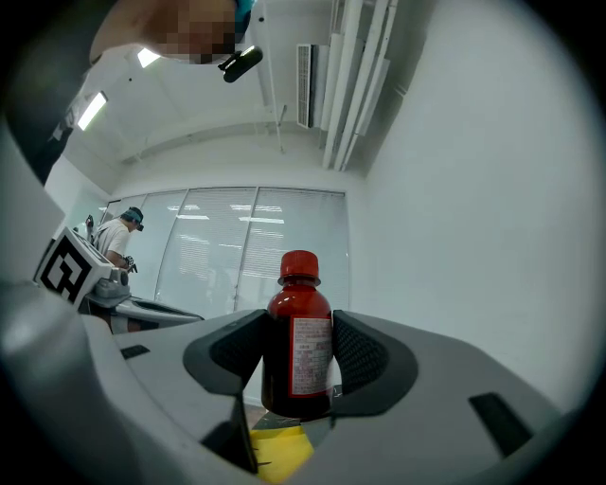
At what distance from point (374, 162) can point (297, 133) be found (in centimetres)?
149.3

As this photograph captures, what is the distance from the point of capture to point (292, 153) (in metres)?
1.966

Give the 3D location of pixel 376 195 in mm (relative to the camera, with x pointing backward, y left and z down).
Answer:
(-1456, -816, -499)

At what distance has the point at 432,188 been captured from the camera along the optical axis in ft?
2.241

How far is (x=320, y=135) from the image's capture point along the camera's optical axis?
6.101 feet

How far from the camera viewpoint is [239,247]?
146.5 cm

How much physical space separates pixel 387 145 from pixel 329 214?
98.0 cm

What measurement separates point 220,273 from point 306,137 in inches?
94.44

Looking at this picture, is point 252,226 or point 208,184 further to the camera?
point 208,184

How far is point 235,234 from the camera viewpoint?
1.516 metres

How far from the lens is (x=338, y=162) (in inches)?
68.34

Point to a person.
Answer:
(117, 237)

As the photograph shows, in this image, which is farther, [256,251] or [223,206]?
[223,206]

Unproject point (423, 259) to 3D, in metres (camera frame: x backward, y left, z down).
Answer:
(-0.740, -0.758, 0.118)

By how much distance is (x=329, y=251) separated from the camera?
4.788ft

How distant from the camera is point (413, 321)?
0.711 meters

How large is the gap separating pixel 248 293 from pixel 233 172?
1652mm

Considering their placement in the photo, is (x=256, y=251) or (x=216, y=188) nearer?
(x=256, y=251)
